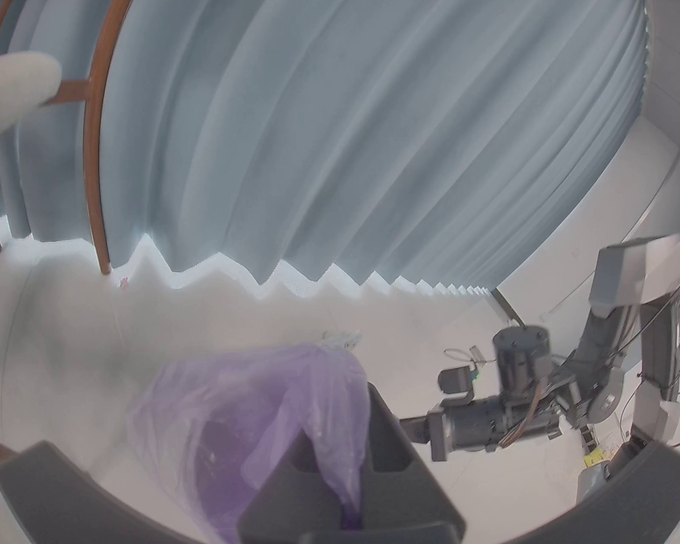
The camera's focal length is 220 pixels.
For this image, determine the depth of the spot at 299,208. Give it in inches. 17.3
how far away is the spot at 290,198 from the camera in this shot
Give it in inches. 17.2
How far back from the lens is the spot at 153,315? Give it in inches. 15.0
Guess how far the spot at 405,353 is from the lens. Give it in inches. 29.2
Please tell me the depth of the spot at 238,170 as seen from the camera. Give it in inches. 16.2
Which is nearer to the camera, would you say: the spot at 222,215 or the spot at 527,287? spot at 222,215
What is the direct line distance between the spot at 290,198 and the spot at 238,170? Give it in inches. 5.0
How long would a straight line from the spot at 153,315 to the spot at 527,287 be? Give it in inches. 106.7
